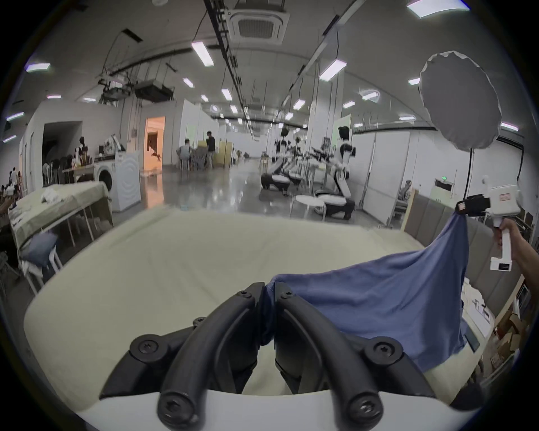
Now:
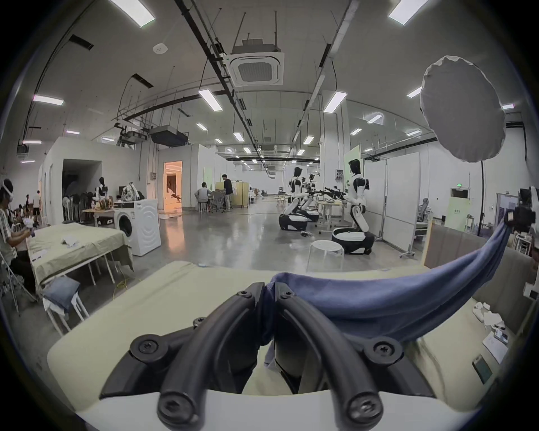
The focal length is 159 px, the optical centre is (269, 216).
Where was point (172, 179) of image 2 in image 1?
[153, 138]
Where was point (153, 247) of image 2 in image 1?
[132, 201]
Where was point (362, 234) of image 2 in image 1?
[343, 199]
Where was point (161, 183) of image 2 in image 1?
[142, 140]
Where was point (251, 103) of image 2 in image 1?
[244, 61]
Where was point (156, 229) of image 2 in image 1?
[136, 183]
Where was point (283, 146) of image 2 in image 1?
[272, 109]
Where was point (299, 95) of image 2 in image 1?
[296, 59]
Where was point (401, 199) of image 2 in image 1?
[386, 173]
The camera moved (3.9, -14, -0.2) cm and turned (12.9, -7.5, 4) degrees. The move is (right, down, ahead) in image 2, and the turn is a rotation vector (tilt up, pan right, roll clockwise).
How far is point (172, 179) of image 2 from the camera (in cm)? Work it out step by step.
In image 1: (153, 138)
Lens distortion: too large to triangulate
Depth ≈ 672.5 cm
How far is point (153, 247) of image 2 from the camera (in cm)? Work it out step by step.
In image 1: (132, 201)
Lens distortion: too large to triangulate
Depth ≈ 215.9 cm
